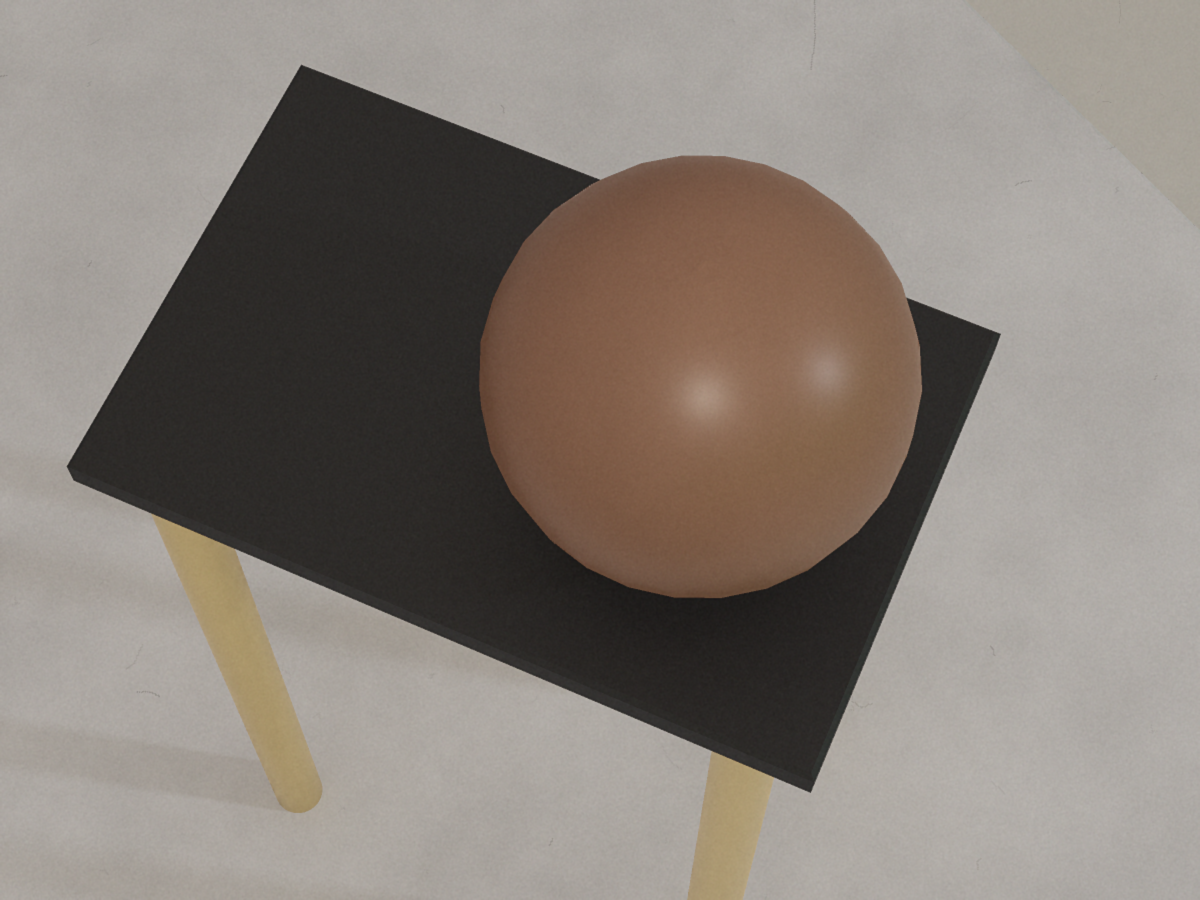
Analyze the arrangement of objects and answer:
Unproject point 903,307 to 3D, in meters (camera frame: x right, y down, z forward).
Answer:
(0.044, -0.021, 0.345)

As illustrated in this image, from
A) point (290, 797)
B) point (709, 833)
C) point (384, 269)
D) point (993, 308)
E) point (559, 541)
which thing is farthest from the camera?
point (993, 308)

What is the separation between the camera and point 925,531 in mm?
602

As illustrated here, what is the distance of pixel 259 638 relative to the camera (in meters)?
0.467

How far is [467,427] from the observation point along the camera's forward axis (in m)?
0.390

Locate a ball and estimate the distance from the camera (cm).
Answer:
(700, 376), 32.4 cm

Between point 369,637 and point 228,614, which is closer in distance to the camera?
point 228,614

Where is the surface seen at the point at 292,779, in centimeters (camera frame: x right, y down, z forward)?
(-7.1, 7.6, 54.6)

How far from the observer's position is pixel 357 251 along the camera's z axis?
1.325 ft

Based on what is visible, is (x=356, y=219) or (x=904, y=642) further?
(x=904, y=642)

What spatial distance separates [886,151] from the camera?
0.648 meters

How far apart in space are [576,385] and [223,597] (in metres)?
0.132

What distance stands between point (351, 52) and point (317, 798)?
21.6 centimetres

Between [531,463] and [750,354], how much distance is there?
37 mm

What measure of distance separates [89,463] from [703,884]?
0.506 ft

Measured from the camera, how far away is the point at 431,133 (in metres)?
0.413

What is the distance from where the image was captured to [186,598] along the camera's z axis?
0.594 metres

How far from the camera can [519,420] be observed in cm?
33.8
